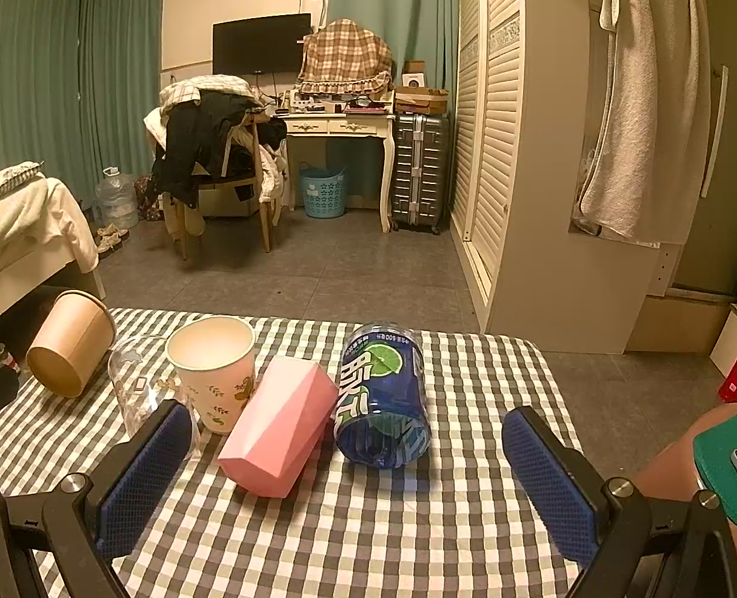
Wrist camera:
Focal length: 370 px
measured distance the pink cup at (282, 436) to the point at (252, 207) (m) ... 2.2
camera distance the point at (252, 207) minus the blue bottle at (382, 394) (m) ... 2.0
the pink cup at (282, 436) distance to camera (m) ... 0.2
